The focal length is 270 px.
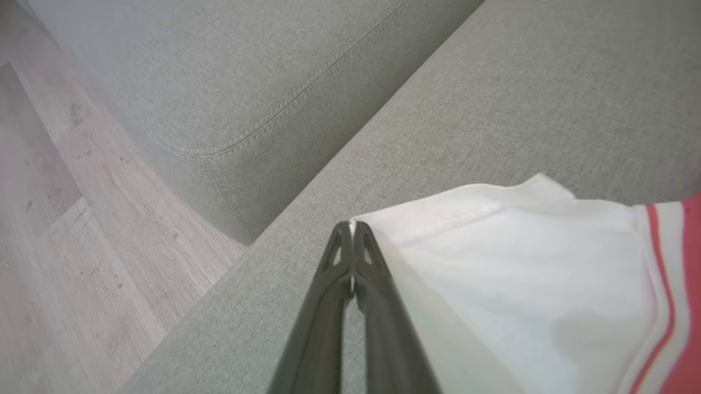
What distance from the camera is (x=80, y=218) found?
2.183 ft

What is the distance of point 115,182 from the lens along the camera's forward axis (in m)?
0.69

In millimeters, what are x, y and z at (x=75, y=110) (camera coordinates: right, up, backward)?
(-933, 334, -856)

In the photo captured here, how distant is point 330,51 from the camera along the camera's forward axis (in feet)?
0.93

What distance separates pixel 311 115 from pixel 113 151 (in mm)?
791

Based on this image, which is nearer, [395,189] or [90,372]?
[395,189]

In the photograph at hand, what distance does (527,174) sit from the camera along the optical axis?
152 millimetres

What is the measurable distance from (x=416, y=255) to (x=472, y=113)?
0.352ft

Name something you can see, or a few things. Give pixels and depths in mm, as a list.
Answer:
- garment (520, 274): 132 mm

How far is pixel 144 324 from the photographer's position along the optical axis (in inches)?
20.82

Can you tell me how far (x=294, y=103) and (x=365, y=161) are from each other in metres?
0.14

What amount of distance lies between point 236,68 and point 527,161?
10.83 inches

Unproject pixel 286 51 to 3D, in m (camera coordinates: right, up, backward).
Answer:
(-0.067, 0.165, -0.276)

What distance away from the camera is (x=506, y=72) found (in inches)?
7.53

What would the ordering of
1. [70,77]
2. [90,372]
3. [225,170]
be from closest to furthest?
1. [225,170]
2. [90,372]
3. [70,77]

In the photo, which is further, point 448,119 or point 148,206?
point 148,206

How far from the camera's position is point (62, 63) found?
3.271ft

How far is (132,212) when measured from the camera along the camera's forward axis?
646 mm
